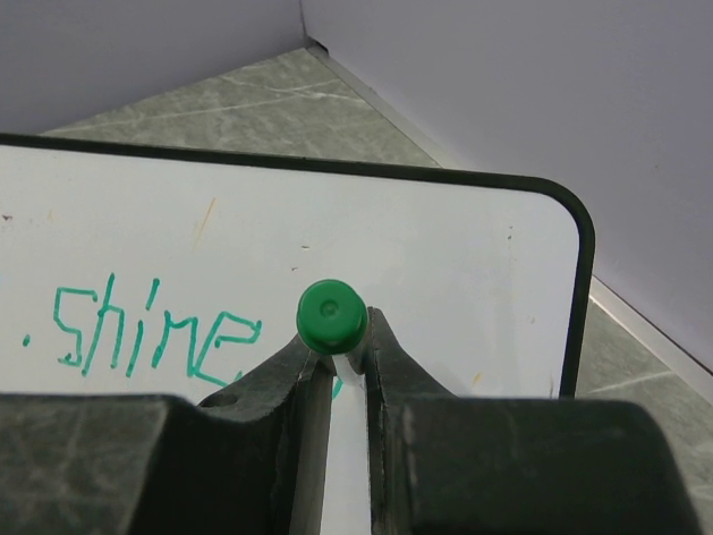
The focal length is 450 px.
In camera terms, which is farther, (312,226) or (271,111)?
(271,111)

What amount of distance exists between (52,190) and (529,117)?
358 mm

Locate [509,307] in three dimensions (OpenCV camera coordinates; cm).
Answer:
(6.0, 1.6, 17.3)

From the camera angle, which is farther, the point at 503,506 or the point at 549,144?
the point at 549,144

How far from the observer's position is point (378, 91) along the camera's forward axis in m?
0.595

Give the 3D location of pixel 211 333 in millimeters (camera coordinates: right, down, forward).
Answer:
(-64, 29, 199)

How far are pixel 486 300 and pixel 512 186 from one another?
4.6 centimetres

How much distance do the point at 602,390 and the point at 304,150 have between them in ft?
1.257

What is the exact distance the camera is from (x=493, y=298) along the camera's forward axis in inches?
6.86

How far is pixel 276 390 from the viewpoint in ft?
0.272

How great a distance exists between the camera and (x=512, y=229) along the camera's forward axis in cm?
17.3

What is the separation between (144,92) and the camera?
64.3cm

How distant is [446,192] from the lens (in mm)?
178

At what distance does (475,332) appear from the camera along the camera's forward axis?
0.575 feet

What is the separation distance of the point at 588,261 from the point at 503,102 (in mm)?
286

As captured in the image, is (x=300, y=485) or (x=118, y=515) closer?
(x=118, y=515)

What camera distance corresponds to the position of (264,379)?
0.090 meters

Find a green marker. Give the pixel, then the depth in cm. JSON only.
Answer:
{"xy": [331, 316], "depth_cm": 9.6}
